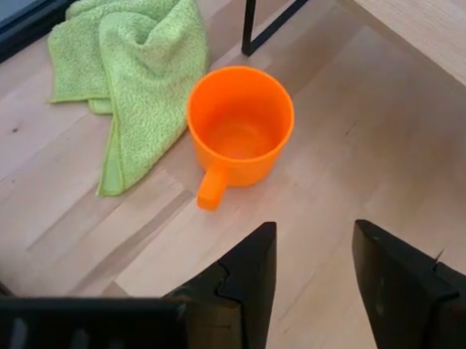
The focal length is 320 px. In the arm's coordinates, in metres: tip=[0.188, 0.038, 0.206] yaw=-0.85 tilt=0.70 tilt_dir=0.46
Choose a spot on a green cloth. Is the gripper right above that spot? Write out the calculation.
Green cloth: at (129, 69)
Spot straight below the gripper: (243, 272)
Error right in the picture ≈ -0.123 m
Error up in the picture ≈ 0.190 m
Picture right, in the arm's axes = (cos(yaw), sin(yaw)) = (cos(-0.85), sin(-0.85)) = (0.660, -0.751)
Picture up, in the arm's axes = (-sin(yaw), cos(yaw)) = (0.751, 0.660)
Move = error right * picture right + error up * picture up = -0.123 * (0.660, -0.751) + 0.190 * (0.751, 0.660) = (0.062, 0.218) m
Goal = tip + move = (0.188, 0.038) + (0.062, 0.218) = (0.250, 0.256) m
Length of the move = sqrt(0.062^2 + 0.218^2) = 0.227 m
Lined up (within 0.02 m)? 0.227 >= 0.02, so no
